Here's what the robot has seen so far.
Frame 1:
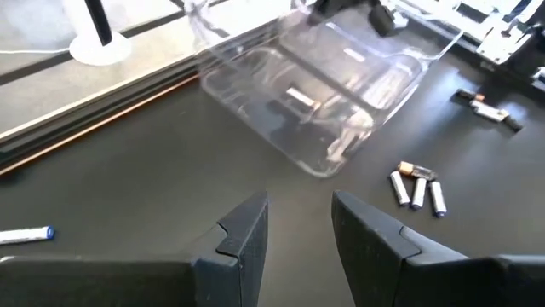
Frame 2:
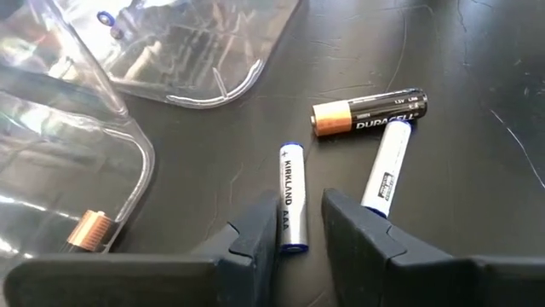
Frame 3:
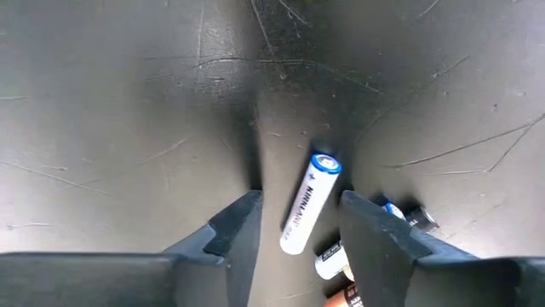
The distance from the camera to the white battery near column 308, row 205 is 10.2 centimetres.
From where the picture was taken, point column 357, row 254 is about 8.6 centimetres away.
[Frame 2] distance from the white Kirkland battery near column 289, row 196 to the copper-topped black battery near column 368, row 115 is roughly 4.2 centimetres
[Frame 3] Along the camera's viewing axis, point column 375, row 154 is 9.6 centimetres out.
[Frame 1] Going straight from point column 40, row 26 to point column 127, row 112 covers 194.8 centimetres.
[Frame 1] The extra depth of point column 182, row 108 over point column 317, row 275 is 9.2 centimetres.
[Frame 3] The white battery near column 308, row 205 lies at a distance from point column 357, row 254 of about 2.4 centimetres.
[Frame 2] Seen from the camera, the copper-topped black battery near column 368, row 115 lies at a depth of 10.3 centimetres.
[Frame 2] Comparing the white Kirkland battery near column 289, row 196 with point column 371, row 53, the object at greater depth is point column 371, row 53.
